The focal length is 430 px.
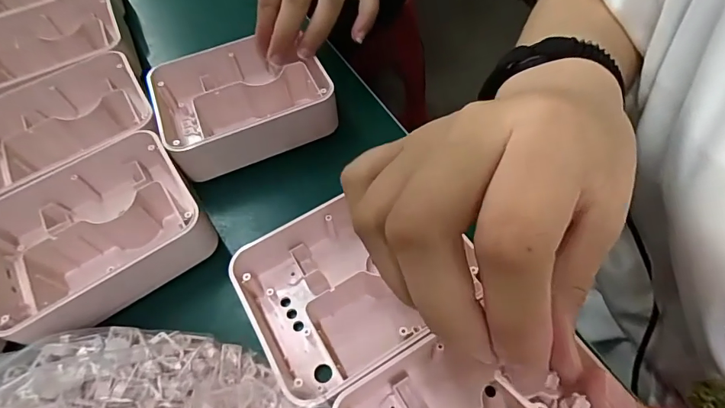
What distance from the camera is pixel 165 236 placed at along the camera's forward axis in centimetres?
29.9

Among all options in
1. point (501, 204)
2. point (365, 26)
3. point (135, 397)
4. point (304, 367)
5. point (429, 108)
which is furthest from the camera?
point (429, 108)

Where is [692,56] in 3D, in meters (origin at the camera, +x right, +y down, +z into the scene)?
(0.152, -0.068, 0.197)

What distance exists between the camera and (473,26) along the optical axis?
1.160m

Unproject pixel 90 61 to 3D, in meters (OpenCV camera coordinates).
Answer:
(-0.217, -0.114, 0.341)

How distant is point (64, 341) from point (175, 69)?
0.694 ft

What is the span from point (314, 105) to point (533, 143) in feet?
0.729

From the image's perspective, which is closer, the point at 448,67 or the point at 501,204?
the point at 501,204

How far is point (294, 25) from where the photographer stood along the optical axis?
313 millimetres

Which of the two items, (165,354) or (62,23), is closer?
(165,354)

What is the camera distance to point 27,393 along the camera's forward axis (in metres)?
0.220

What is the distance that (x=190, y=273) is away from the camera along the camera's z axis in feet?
0.955

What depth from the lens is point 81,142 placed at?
327 millimetres

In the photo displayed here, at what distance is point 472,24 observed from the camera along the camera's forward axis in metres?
1.156

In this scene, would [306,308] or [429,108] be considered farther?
[429,108]

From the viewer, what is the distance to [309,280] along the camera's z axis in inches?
10.86

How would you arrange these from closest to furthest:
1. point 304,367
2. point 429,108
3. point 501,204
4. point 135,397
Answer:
1. point 501,204
2. point 135,397
3. point 304,367
4. point 429,108

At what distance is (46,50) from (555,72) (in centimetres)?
39.4

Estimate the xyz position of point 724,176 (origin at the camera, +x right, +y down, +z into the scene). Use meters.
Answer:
(0.144, -0.011, 0.170)

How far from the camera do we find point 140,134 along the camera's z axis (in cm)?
29.9

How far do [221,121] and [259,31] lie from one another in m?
0.077

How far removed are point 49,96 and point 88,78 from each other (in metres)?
0.031

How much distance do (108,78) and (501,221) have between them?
0.365 meters
